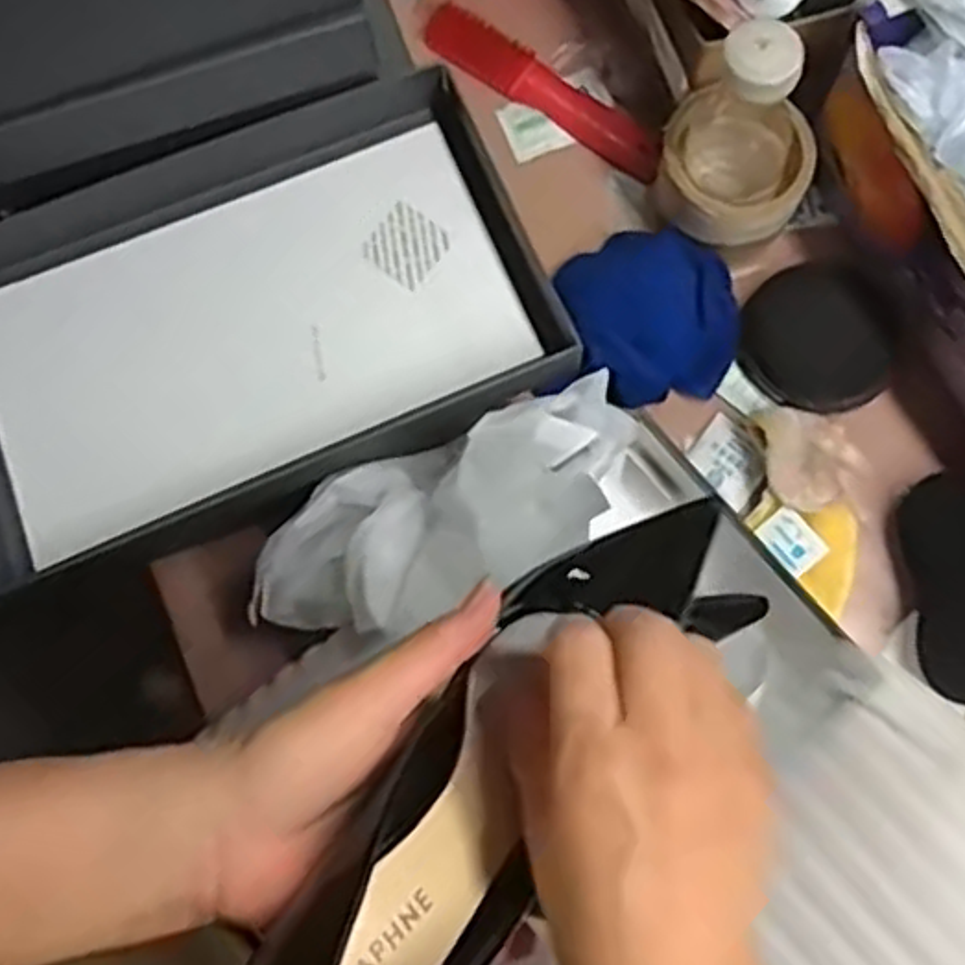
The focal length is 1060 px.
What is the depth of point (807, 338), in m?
0.636
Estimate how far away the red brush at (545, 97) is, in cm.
72.8
